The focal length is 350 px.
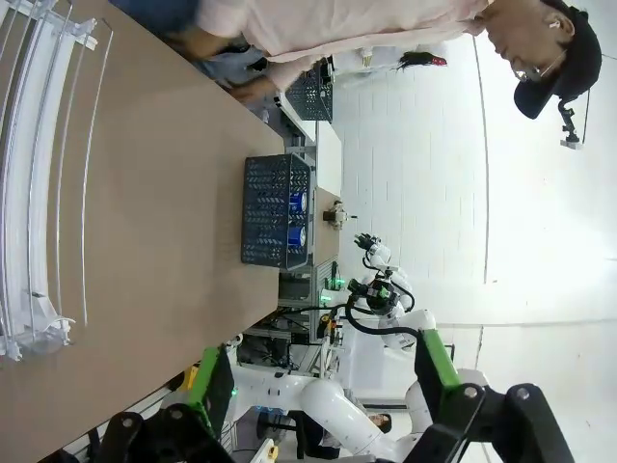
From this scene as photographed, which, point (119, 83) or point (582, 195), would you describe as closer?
point (119, 83)

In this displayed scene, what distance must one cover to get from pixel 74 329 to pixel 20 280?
0.114m

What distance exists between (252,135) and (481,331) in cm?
412.5

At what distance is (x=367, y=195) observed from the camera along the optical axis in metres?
4.194

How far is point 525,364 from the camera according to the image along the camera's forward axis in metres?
3.849

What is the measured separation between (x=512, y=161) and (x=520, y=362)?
2614mm

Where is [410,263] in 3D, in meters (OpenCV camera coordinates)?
(1.215, 0.324, 4.144)

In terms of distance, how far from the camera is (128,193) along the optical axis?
18.27 inches

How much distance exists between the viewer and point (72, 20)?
0.298m

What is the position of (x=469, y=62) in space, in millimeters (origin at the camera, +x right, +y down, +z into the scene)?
(2032, -2243, 3783)

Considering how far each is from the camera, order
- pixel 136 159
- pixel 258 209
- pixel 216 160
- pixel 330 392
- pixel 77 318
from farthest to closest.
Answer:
pixel 330 392, pixel 258 209, pixel 216 160, pixel 136 159, pixel 77 318

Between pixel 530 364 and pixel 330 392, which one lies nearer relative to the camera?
pixel 330 392

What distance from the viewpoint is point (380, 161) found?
4.129 metres

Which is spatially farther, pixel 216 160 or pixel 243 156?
pixel 243 156

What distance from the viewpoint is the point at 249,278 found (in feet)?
3.092

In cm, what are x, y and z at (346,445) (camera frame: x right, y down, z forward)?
(10.2, 58.9, 86.8)

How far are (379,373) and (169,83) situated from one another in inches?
102.84

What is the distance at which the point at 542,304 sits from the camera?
12.355ft

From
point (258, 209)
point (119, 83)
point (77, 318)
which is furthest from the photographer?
point (258, 209)

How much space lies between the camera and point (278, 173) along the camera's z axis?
821 millimetres

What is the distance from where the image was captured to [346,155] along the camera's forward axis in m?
4.213

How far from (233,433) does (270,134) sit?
1047 mm

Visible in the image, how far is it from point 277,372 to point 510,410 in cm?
98.8
